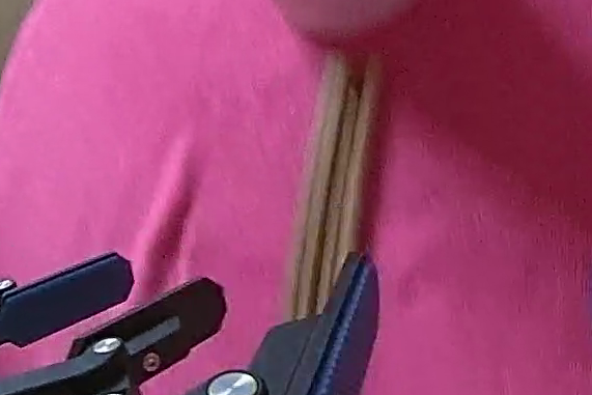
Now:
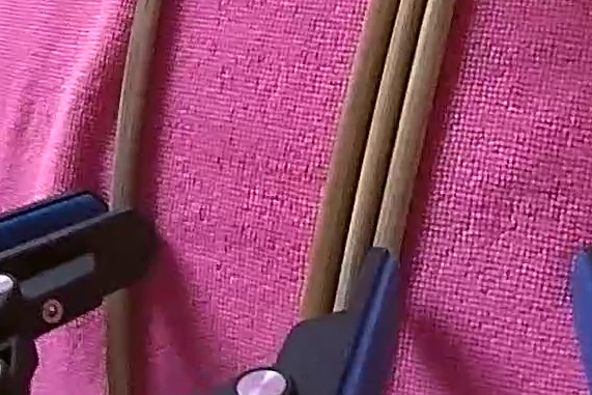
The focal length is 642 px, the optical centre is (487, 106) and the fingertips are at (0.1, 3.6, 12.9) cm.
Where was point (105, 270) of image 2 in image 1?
[187, 327]
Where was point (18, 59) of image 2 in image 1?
[98, 231]
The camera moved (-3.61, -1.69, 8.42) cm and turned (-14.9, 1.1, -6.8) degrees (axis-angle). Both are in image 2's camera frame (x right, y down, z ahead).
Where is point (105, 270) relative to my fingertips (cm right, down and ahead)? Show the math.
Same point in image 1: (187, 327)
Lens distortion: too large to triangulate
Depth: about 12.3 cm
Right of the camera: about -8.7 cm
Down from the camera: about 3.7 cm
From the fingertips = (right, down, depth) - fingertips = (-8.7, 3.7, 12.3) - (0.1, 3.6, 12.9) = (-8.8, 0.1, -0.6) cm
Between the fingers? no
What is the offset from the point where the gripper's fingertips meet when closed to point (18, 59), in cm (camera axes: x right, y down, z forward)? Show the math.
Same point in image 1: (98, 231)
Lens distortion: too large to triangulate
Depth: about 15.4 cm
Right of the camera: about -14.1 cm
Down from the camera: about -1.4 cm
From the fingertips = (right, down, depth) - fingertips = (-14.1, -1.4, 15.4) - (0.1, 3.6, 12.9) = (-14.2, -5.0, 2.5) cm
Between the fingers? no
